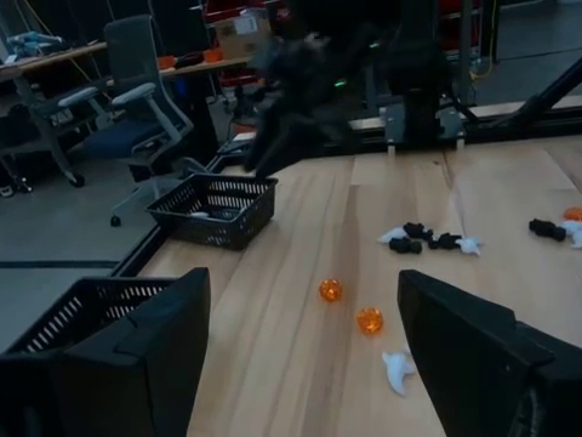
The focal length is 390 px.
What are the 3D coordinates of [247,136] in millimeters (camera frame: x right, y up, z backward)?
(-92, 175, -842)

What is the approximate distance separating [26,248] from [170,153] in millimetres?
1132

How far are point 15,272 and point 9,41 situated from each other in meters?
2.611

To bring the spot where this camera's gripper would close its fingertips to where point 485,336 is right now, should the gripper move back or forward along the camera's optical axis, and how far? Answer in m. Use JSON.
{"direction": "back", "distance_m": 0.037}

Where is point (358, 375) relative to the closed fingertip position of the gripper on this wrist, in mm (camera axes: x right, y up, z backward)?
(44, -103, -198)

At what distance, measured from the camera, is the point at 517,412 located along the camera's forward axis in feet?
0.215

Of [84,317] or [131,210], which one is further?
[131,210]

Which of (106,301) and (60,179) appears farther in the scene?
(60,179)

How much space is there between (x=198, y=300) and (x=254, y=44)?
2760 mm

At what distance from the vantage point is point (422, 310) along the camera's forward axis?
0.095m

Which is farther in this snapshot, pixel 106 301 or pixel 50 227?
pixel 50 227

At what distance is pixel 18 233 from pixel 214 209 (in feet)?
9.158

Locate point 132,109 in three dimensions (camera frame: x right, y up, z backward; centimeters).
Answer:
(-96.4, 66.1, -238.0)

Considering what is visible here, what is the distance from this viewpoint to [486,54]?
3.640 m

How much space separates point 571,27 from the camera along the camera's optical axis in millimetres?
4316

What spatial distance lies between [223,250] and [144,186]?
247.3 cm

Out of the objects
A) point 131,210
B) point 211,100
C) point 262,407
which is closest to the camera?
point 262,407

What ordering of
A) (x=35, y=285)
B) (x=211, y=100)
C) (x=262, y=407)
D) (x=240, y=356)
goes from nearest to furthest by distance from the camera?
(x=262, y=407), (x=240, y=356), (x=35, y=285), (x=211, y=100)

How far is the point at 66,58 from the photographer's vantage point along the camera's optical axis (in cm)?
337.6

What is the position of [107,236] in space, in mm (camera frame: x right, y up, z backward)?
(-1149, -110, -2436)

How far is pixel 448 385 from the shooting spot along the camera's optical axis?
0.279 ft

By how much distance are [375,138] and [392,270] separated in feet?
1.113

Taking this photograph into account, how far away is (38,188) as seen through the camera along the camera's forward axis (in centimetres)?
347.3

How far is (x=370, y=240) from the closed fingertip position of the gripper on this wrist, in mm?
360

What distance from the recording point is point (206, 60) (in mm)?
2771

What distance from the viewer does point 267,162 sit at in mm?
428

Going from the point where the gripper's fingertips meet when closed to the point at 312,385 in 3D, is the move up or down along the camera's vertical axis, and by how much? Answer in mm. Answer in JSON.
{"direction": "down", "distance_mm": 111}
